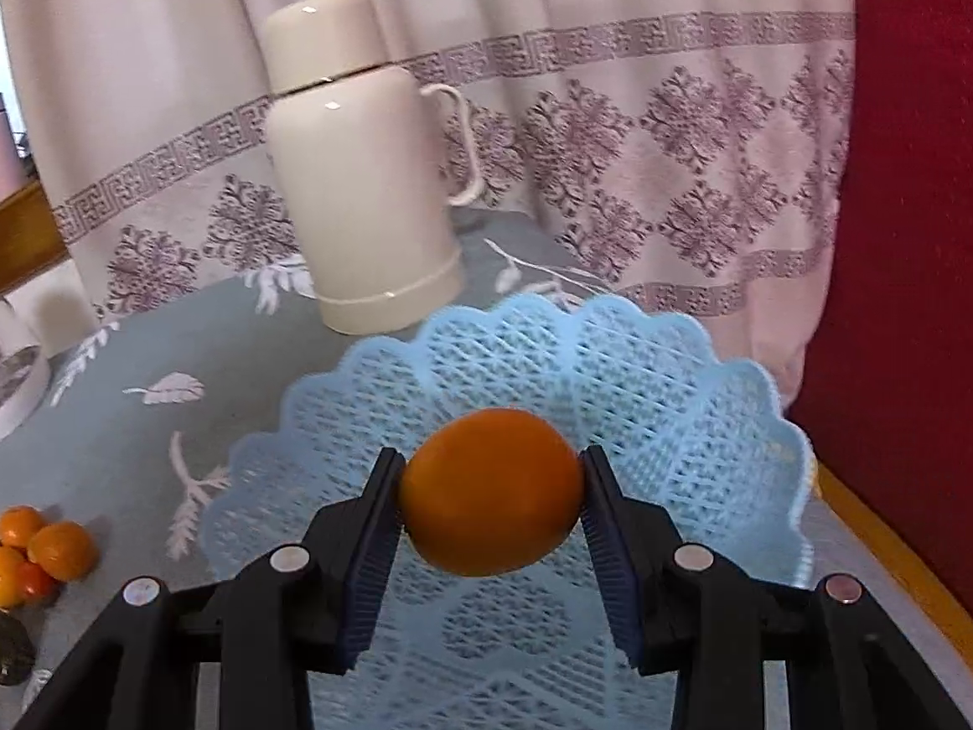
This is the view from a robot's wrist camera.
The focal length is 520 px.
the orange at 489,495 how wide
0.040m.
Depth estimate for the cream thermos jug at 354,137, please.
0.316m.
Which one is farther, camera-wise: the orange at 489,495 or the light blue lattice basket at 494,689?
The light blue lattice basket.
